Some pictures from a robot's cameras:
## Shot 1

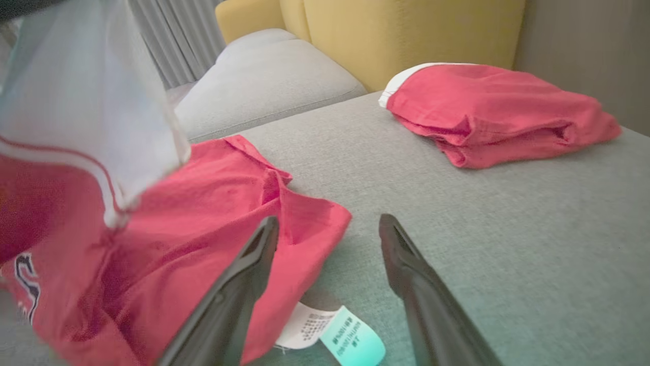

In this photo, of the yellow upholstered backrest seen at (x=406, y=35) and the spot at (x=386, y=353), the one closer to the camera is the spot at (x=386, y=353).
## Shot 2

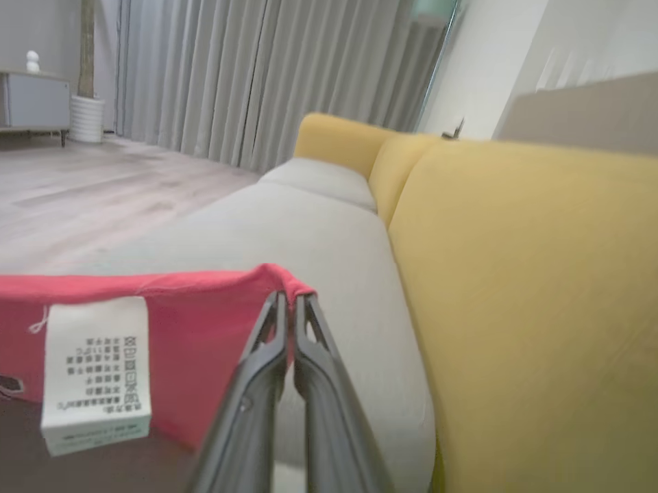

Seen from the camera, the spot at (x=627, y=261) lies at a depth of 12.5 inches.
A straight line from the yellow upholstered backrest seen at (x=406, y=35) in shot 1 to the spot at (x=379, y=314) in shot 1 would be 21.5 inches long.
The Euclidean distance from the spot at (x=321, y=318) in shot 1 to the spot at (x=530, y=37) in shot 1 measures 28.1 inches.
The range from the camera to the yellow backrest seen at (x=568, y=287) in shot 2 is 14.2 inches.
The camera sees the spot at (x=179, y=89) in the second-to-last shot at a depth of 117.2 inches.
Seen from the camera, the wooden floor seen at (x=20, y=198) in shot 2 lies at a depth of 54.8 inches.
